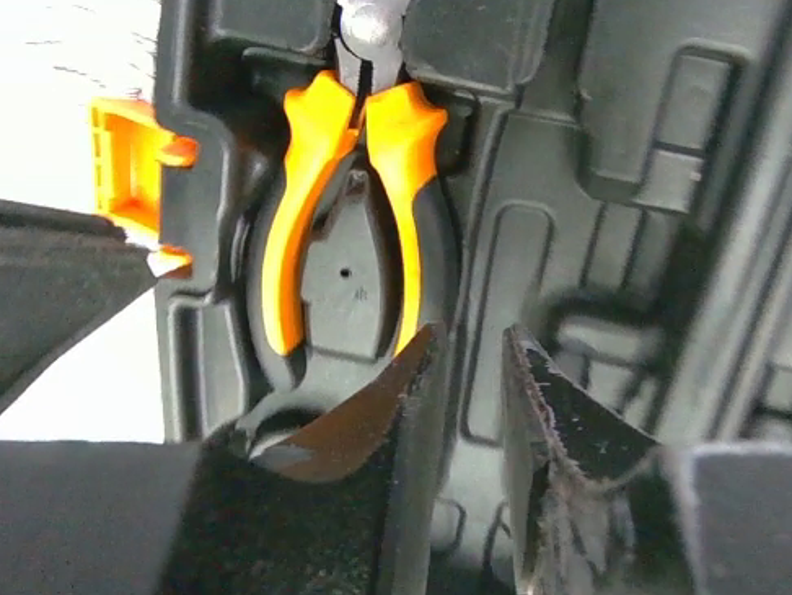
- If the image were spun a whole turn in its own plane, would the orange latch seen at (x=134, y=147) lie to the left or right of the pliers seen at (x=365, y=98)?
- Left
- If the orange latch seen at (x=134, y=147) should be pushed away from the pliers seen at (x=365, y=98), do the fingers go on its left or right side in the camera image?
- Right
